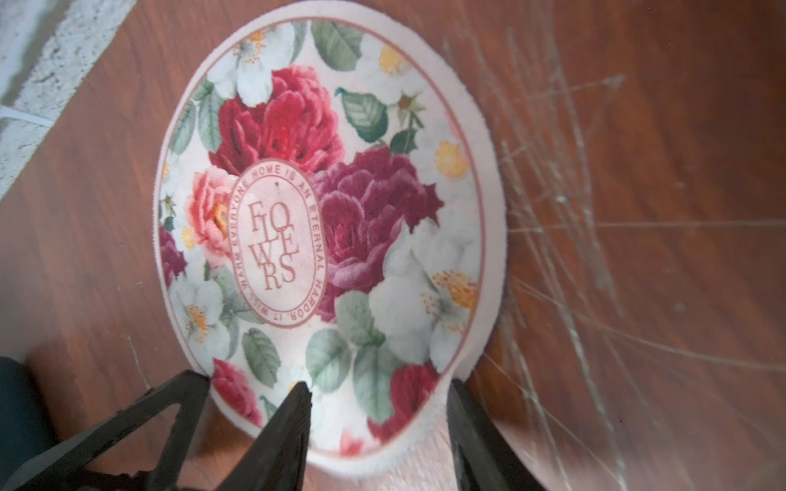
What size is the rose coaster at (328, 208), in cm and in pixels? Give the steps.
True size ≈ 18.1 cm
Opposite edges: (241, 428), (416, 34)
Size in pixels = √((416 - 241)² + (428 - 34)²) = 431 px
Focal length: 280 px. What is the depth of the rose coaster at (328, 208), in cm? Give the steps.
Distance = focal length · true size / size in pixels = 280 · 18.1 / 431 = 11.8 cm
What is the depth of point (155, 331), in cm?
16.8
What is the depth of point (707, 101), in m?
0.066
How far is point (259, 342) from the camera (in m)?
0.131
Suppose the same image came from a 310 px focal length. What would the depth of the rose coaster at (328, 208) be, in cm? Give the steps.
Distance = focal length · true size / size in pixels = 310 · 18.1 / 431 = 13.0 cm
